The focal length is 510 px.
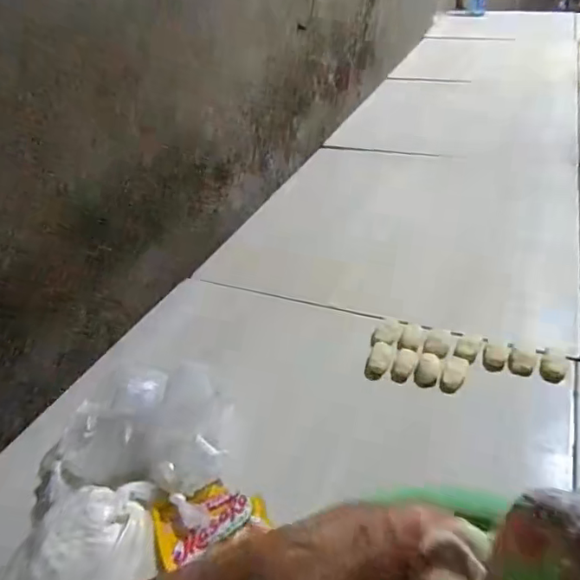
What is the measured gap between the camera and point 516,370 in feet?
1.761

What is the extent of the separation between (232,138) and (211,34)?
29.0cm

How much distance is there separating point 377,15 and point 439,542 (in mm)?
2575

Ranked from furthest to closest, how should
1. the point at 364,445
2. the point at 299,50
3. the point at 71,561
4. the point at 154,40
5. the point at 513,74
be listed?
1. the point at 299,50
2. the point at 513,74
3. the point at 154,40
4. the point at 364,445
5. the point at 71,561

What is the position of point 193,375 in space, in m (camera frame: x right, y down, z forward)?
(-0.093, 0.079, 0.509)

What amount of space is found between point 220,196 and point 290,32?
2.153 ft

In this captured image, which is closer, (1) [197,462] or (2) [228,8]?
(1) [197,462]

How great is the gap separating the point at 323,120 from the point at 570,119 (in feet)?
3.438

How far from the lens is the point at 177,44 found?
1238 millimetres

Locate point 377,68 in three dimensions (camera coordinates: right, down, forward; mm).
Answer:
(451, -1143, 2517)

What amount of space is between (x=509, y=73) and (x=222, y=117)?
813 millimetres

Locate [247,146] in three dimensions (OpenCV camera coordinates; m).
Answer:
(-0.129, -0.431, 1.495)

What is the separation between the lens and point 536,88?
121.8 cm

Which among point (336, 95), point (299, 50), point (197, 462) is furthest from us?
point (336, 95)

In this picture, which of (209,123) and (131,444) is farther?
(209,123)

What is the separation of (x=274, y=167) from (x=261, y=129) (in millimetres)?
147

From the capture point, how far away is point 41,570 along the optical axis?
1.280ft

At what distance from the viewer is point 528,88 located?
1227 mm

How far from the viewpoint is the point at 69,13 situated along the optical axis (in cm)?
92.7

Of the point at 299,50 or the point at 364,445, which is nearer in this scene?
the point at 364,445

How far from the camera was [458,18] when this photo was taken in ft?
6.348

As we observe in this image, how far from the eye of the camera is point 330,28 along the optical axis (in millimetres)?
1757

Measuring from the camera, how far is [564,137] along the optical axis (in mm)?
986
